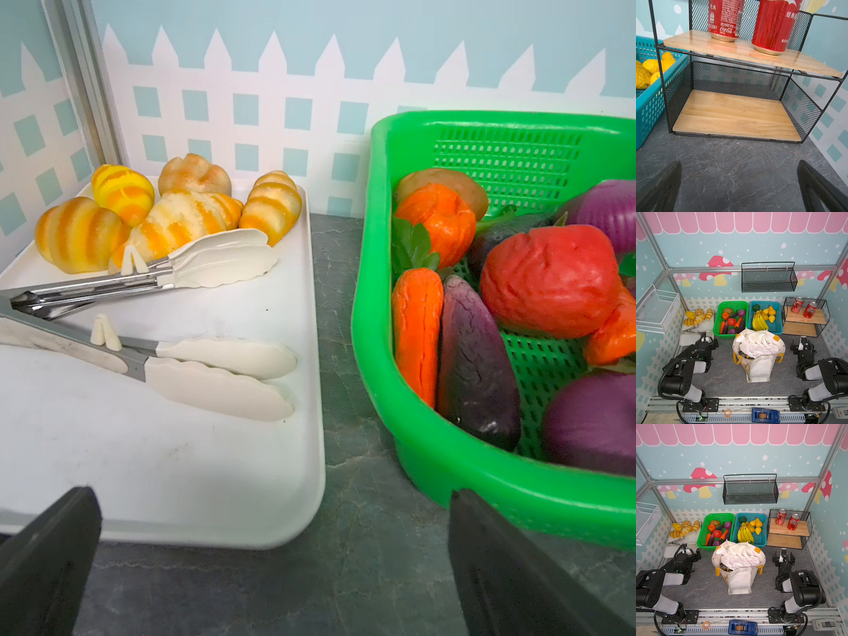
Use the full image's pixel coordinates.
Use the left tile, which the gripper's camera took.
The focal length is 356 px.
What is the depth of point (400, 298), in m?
0.261
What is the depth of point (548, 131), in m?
0.347
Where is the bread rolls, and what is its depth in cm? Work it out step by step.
Location: (80, 234)
Edges: (58, 267), (99, 205)
Span in the image = √((99 − 58)² + (267 − 205)²) = 74 px
True span ≈ 6.4 cm
Depth = focal length × true span ÷ span in the image = 356 × 6.4 ÷ 74 = 30.8 cm
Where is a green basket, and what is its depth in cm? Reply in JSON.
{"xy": [371, 308], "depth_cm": 16.2}
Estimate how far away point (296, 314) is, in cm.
28.9
